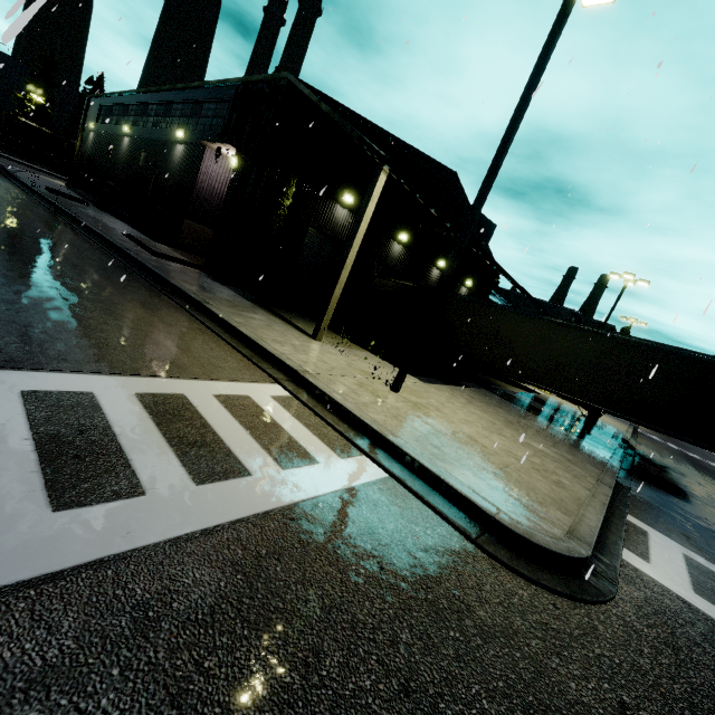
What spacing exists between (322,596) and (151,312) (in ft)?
23.8

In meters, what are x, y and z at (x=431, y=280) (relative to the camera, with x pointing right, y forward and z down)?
(5.16, 24.83, -5.31)

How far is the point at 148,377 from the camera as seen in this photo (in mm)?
5035

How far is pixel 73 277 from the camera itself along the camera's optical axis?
316 inches

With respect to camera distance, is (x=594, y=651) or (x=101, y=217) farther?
(x=101, y=217)

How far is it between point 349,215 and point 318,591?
1696 cm

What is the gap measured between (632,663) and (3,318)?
8.46 metres

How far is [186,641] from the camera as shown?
2.12 meters

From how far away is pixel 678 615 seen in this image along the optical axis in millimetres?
4645

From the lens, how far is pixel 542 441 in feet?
33.0

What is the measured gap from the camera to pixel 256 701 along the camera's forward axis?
6.51 ft

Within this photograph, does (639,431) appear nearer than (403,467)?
No

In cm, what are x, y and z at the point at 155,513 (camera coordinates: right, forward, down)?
(-164, 290, 127)

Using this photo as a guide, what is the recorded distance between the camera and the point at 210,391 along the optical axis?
5.39 meters

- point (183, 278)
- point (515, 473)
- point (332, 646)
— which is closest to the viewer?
point (332, 646)

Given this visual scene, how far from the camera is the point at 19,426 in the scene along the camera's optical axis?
3.21m

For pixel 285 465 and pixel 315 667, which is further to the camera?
pixel 285 465

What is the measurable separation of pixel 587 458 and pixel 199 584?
11068 millimetres

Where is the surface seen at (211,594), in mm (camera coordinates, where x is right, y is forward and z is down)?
(-999, 2449, 1626)

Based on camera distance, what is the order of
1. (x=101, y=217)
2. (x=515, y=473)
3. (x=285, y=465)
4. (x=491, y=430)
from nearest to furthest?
(x=285, y=465) < (x=515, y=473) < (x=491, y=430) < (x=101, y=217)

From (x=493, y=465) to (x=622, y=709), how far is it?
3.71 meters

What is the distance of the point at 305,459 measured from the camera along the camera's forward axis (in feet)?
15.1

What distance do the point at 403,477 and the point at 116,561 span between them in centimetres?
352
